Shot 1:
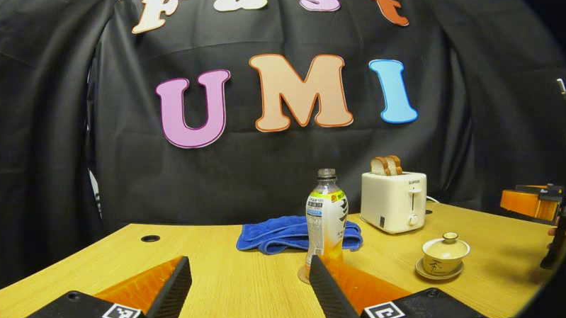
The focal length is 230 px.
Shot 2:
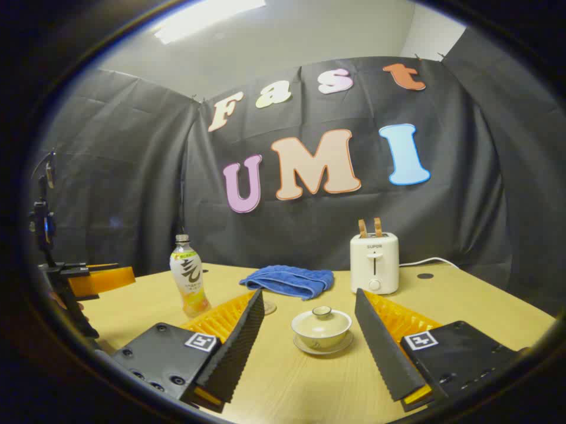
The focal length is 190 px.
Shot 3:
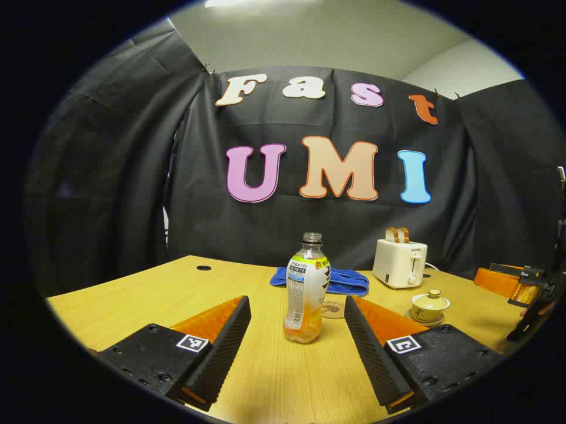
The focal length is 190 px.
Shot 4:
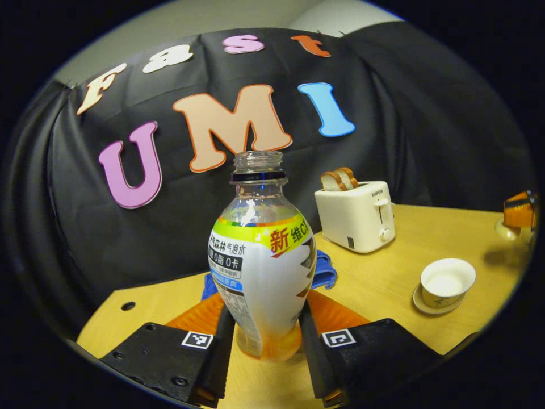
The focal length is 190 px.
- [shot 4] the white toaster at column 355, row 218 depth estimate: 330mm
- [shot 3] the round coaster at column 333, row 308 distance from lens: 334mm
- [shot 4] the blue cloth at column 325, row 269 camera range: 295mm
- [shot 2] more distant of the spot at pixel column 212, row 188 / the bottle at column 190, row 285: the spot at pixel column 212, row 188
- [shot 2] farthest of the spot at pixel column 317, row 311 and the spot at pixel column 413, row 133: the spot at pixel column 413, row 133
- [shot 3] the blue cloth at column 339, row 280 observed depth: 453mm
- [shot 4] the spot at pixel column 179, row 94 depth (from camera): 443mm
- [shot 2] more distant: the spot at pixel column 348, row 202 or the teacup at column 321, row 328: the spot at pixel column 348, row 202
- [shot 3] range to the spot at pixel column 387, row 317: 88mm
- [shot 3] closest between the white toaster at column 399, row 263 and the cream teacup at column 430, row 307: the cream teacup
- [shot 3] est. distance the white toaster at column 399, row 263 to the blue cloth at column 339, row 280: 182mm
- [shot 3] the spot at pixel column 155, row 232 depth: 746mm
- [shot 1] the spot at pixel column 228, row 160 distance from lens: 701mm
